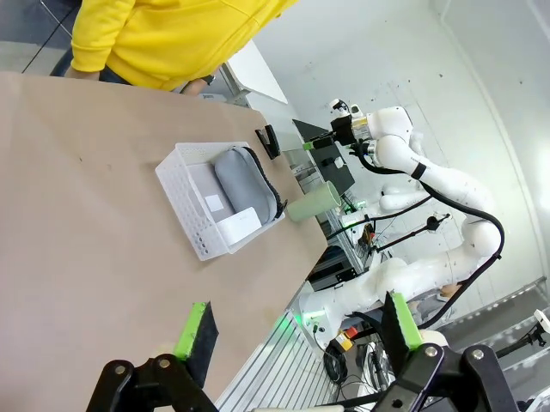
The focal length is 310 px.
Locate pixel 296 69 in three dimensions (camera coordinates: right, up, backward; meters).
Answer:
(0.212, 1.413, -2.892)

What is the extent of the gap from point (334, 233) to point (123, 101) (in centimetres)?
164.7

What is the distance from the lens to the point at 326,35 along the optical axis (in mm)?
2479

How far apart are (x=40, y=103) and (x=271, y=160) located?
78.2 cm

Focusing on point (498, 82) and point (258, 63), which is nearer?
point (258, 63)

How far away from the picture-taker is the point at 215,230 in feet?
1.69

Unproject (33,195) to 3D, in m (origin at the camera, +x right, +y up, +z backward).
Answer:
(-0.312, 0.020, -0.319)

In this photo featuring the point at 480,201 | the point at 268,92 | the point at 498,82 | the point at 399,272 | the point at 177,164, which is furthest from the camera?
the point at 498,82

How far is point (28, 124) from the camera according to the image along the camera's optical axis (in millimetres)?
339

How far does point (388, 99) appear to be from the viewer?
8.721 feet

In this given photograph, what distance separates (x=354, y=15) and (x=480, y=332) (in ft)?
10.36

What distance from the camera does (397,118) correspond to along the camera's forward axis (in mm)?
818

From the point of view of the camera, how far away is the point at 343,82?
277.6 cm

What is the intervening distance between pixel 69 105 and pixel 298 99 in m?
2.79

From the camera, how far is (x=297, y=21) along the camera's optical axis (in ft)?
7.23

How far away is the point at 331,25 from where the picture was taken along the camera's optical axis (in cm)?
235.4

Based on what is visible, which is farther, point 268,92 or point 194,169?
point 268,92

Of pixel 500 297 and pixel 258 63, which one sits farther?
pixel 500 297

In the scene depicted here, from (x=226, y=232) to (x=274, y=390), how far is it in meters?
0.51

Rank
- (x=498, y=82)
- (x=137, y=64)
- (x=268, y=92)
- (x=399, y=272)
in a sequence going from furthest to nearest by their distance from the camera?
(x=498, y=82) > (x=268, y=92) > (x=399, y=272) > (x=137, y=64)

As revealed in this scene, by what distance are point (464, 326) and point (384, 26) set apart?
3.06m

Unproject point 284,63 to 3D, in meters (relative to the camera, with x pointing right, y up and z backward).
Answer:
(0.087, 1.394, -2.740)

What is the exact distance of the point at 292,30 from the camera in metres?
2.30
